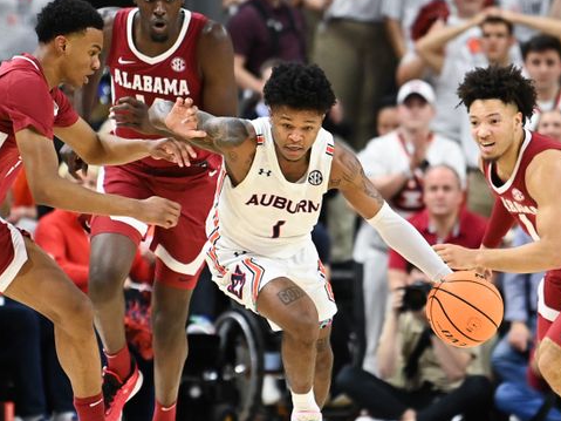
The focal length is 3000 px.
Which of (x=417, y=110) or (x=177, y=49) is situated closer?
(x=177, y=49)

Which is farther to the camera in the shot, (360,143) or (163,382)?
(360,143)

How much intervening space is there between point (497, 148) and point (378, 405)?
588cm

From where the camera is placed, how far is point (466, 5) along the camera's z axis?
22684mm

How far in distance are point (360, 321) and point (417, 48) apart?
304cm

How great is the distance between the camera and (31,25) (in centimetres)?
2395

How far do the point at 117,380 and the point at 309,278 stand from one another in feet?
4.70

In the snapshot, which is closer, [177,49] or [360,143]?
[177,49]

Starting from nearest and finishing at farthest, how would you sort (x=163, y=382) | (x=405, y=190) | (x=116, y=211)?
1. (x=116, y=211)
2. (x=163, y=382)
3. (x=405, y=190)

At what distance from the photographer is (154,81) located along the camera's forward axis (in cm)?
1386

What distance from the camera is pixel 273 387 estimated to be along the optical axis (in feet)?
66.3

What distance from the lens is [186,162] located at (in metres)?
12.5

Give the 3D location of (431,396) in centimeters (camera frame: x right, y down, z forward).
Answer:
(97, 119, 1920)

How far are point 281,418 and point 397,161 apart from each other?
2.16 m

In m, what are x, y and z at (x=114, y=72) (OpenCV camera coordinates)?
(-0.78, -0.65, 14.11)

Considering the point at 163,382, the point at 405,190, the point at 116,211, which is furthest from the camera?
the point at 405,190

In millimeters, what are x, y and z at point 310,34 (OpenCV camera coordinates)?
(245, -1412, 24137)

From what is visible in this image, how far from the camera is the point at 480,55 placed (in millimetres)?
22465

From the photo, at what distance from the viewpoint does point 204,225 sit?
553 inches

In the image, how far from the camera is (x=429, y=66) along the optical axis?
74.5ft

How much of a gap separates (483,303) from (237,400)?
6.19 metres

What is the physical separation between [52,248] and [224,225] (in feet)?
16.5

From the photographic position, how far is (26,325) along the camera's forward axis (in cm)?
1781
